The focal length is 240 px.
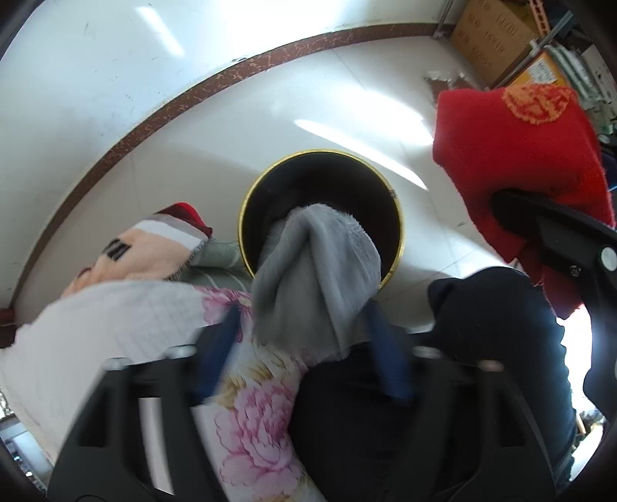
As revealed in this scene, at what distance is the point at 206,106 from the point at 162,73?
0.20 m

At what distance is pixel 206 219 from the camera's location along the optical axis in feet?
1.99

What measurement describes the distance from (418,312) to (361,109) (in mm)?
582

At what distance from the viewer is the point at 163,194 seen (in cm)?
62.1

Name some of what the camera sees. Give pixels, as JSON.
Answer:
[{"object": "grey fleece cloth", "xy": [316, 267]}, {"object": "red cloth", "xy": [509, 155]}, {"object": "striped cloth", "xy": [166, 239]}]

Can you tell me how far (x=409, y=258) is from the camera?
0.56m

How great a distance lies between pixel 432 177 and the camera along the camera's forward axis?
56.0cm

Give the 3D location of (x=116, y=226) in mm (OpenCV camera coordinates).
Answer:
(-646, -74, 637)

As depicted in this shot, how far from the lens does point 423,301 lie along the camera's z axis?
55.1 cm

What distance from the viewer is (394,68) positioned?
1.881ft

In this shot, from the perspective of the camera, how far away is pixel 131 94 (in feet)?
1.50

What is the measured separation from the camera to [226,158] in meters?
0.61

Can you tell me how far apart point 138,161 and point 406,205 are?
858 millimetres

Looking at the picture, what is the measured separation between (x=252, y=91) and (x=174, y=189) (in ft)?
1.26

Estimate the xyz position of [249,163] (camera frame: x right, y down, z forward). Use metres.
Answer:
(-0.143, -0.225, 0.601)
